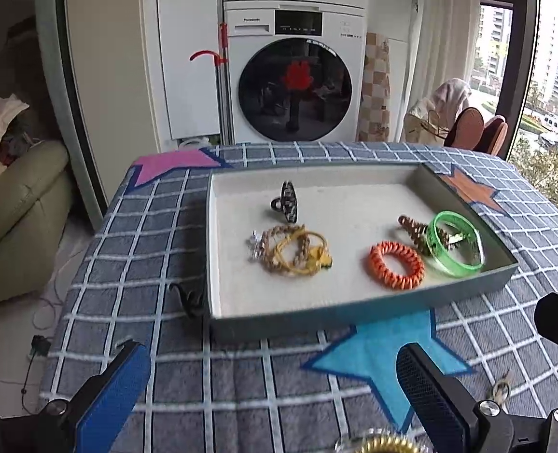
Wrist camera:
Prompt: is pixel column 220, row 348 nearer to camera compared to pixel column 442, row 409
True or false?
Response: false

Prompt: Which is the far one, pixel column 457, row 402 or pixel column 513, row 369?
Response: pixel column 513, row 369

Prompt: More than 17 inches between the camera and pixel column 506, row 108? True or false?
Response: true

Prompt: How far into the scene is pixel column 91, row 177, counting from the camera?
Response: 37.8 inches

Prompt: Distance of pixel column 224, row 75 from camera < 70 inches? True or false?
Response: true

